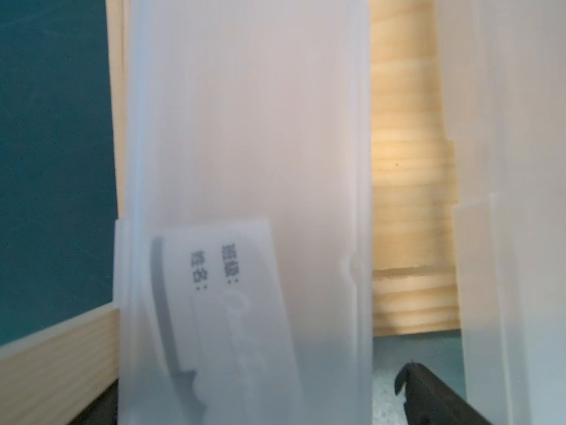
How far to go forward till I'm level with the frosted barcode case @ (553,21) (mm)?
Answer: Close to 51 millimeters.
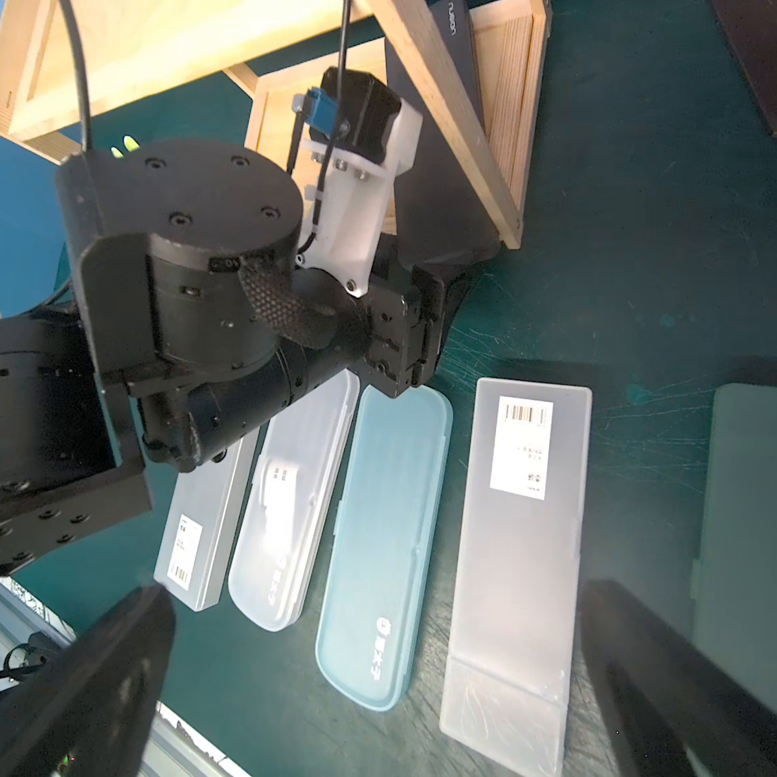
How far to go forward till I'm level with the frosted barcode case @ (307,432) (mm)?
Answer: Close to 258 millimeters.
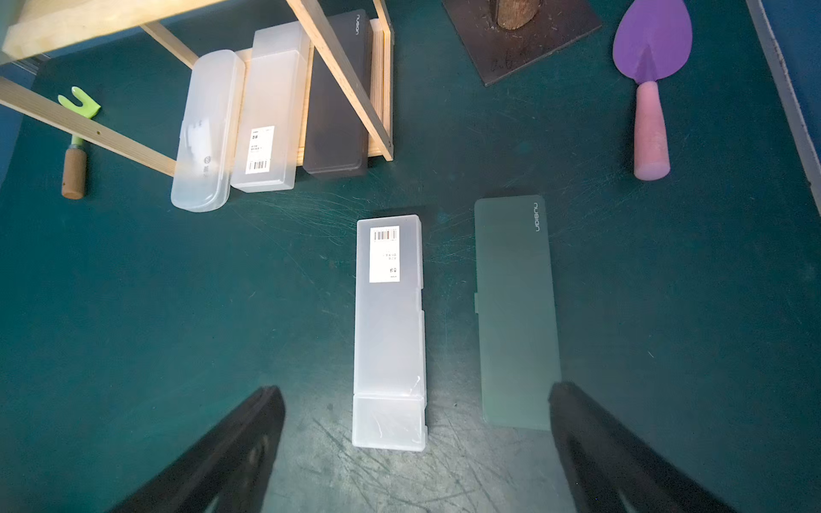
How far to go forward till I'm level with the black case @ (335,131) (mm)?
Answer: Close to 289 millimeters.
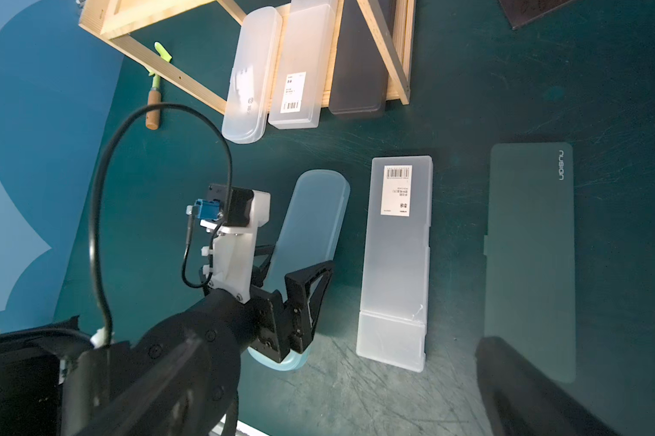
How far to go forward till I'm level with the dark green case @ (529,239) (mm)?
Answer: Close to 168 millimeters.
